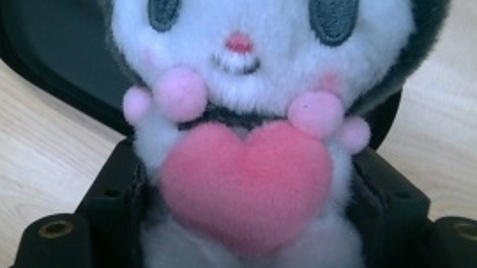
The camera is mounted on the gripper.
What's the actual width across the pink heart?
=> The breadth of the pink heart is about 3.0 centimeters.
Could you estimate how far the pink heart is from the camera?
=> The camera is separated from the pink heart by 7.1 centimeters.
